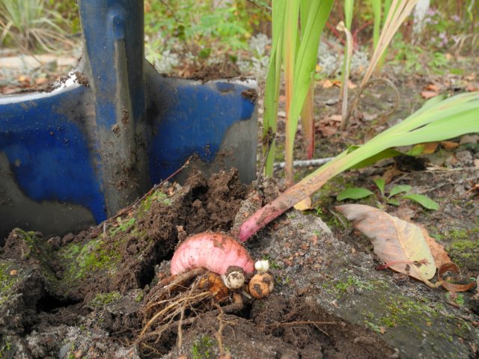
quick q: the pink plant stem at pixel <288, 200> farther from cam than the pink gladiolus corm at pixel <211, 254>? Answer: yes
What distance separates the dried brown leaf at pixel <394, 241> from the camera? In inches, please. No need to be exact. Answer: approx. 14 in
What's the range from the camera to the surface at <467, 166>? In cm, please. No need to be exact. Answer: approx. 47 cm
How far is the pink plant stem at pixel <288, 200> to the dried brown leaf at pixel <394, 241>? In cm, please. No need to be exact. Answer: approx. 7 cm
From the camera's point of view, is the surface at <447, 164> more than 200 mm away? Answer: yes
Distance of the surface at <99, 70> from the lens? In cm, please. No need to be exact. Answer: approx. 38 cm
